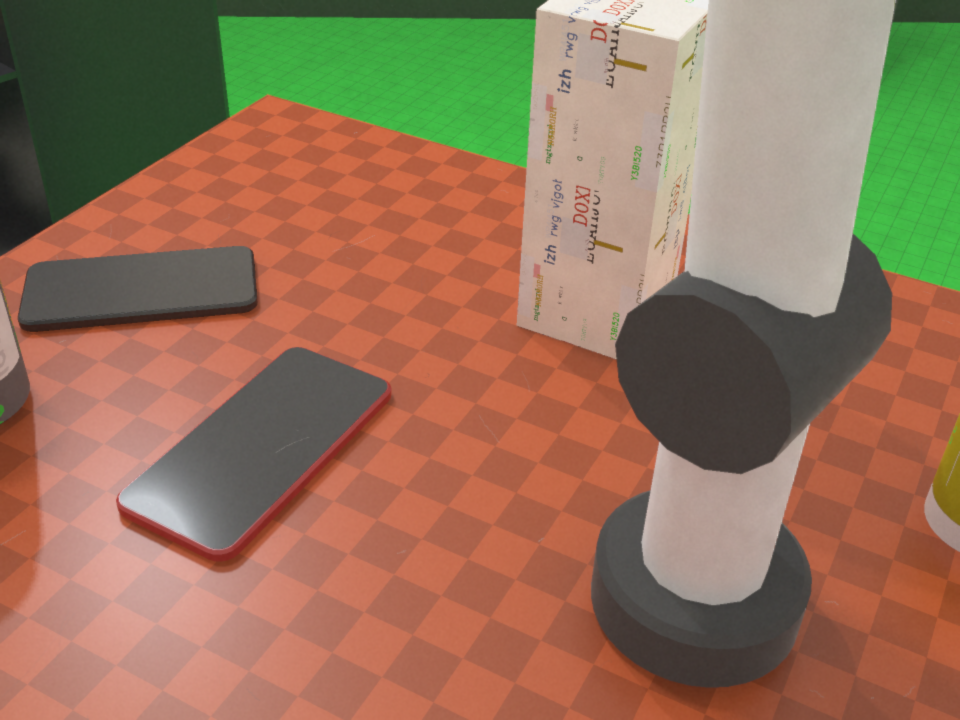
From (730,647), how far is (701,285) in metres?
0.169

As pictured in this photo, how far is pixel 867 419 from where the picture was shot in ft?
2.090

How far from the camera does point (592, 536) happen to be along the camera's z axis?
0.560 meters

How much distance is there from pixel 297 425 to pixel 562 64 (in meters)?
0.238

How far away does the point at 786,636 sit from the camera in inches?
19.01

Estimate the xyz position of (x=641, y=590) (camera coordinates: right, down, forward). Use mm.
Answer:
(71, 101, 488)

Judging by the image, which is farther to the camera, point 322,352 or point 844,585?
point 322,352

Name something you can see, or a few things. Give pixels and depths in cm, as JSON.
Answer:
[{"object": "phone", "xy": [138, 288], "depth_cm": 70.2}]

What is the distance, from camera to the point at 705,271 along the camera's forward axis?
396 millimetres

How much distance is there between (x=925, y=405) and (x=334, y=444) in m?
0.341

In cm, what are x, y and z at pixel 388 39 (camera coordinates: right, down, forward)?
(-27.8, -97.3, 338.5)

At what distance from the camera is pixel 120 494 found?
1.841ft

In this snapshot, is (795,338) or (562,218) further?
(562,218)

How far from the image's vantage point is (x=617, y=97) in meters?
0.576

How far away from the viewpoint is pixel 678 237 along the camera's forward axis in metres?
0.674

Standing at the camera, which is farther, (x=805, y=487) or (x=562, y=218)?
(x=562, y=218)

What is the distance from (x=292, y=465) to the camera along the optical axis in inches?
22.88

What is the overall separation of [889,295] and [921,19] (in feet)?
11.841
